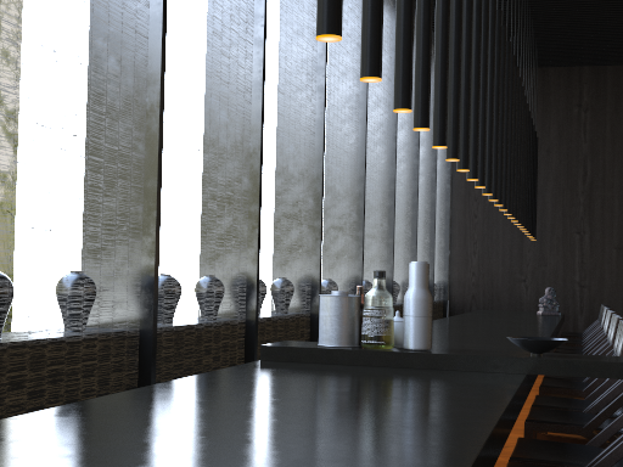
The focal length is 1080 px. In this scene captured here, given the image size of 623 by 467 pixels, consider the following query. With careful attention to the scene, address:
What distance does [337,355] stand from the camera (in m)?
4.14

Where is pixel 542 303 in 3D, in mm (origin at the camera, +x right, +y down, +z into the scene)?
(2563, 782, 12146)

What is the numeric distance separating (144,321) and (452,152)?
1.56 metres

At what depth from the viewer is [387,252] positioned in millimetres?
10348

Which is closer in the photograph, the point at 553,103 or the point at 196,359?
the point at 196,359

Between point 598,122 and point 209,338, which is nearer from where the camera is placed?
point 209,338

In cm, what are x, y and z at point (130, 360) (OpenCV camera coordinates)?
(-75, 53, 445)

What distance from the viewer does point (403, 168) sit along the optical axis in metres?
11.2

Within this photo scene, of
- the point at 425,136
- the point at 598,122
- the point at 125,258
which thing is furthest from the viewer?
the point at 598,122

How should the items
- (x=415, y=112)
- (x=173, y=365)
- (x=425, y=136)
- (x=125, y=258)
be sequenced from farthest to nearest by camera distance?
(x=425, y=136) > (x=173, y=365) > (x=125, y=258) > (x=415, y=112)

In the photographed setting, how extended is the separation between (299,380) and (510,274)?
37.4ft

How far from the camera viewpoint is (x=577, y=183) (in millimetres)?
14380

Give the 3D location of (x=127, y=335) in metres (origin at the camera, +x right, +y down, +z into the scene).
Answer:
(-0.76, 0.42, 4.39)

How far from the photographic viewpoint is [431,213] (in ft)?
43.5

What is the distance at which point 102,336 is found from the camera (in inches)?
164

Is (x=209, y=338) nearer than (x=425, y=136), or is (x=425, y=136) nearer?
(x=209, y=338)

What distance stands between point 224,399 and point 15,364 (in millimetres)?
1010

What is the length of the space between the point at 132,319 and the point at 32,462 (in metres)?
2.65

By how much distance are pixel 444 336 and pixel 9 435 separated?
4745 millimetres

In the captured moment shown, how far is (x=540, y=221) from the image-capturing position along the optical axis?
1447 centimetres

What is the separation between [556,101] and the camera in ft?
47.6

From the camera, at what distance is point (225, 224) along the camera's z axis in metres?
6.02

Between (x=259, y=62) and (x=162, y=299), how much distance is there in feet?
5.46
